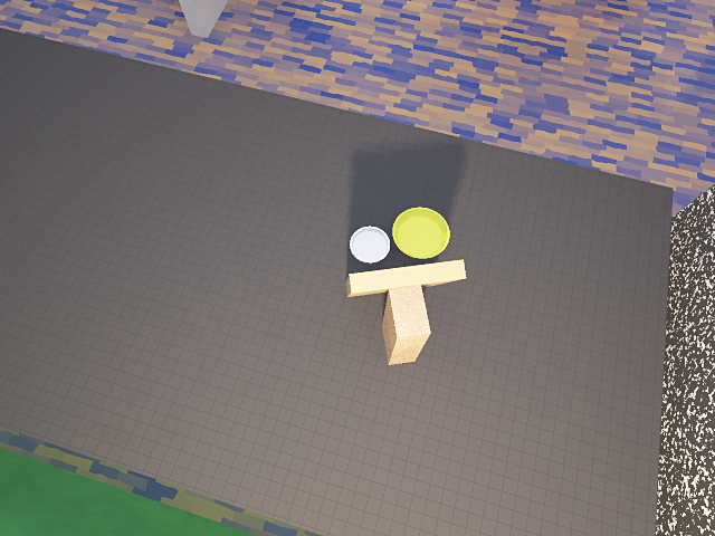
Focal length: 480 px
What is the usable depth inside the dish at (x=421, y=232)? approximately 0.6 in
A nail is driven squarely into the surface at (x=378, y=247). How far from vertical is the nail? approximately 0 degrees
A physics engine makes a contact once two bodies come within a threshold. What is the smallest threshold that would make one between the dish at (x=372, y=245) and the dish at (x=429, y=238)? approximately 0.3 in
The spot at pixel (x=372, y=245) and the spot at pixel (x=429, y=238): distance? approximately 4.2 in
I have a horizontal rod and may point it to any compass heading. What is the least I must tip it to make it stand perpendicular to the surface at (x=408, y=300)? approximately 90 degrees
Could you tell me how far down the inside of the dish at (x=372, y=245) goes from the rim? approximately 0.4 in
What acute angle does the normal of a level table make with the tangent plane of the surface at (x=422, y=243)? approximately 90 degrees
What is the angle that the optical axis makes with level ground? approximately 68 degrees
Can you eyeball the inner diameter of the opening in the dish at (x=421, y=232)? approximately 3.8 in
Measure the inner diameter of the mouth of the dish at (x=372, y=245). approximately 2.6 in
